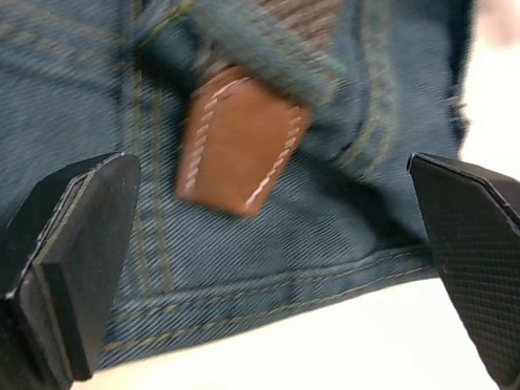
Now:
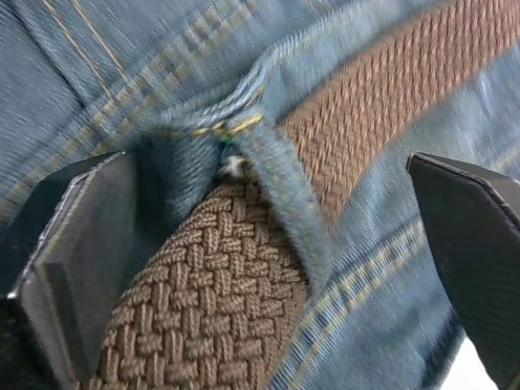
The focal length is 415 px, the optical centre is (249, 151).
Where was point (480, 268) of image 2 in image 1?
on the gripper
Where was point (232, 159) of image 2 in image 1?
moved
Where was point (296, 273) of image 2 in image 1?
moved
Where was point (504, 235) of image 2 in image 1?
on the gripper
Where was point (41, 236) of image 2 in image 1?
on the gripper
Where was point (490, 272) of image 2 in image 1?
on the gripper
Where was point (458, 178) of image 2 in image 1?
on the gripper
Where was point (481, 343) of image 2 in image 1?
on the gripper
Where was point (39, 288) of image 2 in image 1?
on the gripper
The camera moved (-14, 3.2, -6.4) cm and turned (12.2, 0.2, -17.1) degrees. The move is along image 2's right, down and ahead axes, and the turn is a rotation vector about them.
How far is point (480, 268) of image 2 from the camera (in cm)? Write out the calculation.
Same point in image 1: it moves with the camera, so can't triangulate
Estimated depth: about 7.3 cm
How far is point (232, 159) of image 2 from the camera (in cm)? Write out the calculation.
Same point in image 1: it moved, so can't triangulate
Estimated depth: about 8.9 cm
